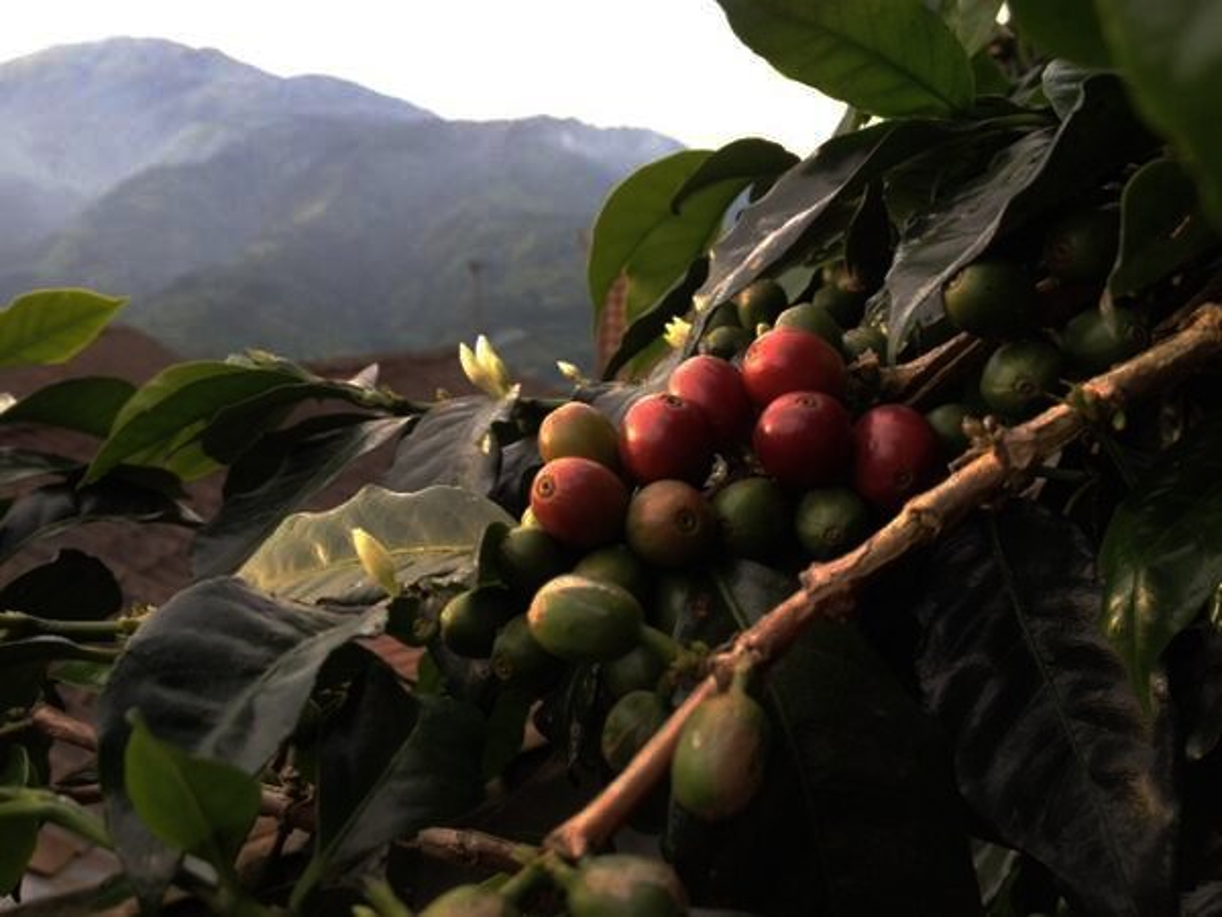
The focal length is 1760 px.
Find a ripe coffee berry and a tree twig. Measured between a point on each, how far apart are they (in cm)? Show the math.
Ripe coffee berry: at (803, 439), depth ≈ 27.4 cm
Tree twig: at (471, 848), depth ≈ 27.2 cm
Gap across the image ≈ 8.2 cm
Depth gap = 27.4 − 27.2 = 0.2 cm
Distance = √(gap across the image² + depth gap²) = √(8.2² + 0.2²) = 8.2 cm
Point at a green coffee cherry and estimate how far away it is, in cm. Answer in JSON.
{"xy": [721, 754], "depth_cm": 21.5}
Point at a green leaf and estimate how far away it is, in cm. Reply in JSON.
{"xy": [210, 695], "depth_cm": 24.3}
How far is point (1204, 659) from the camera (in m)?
0.29
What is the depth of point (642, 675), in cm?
26.0
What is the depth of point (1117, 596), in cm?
26.7
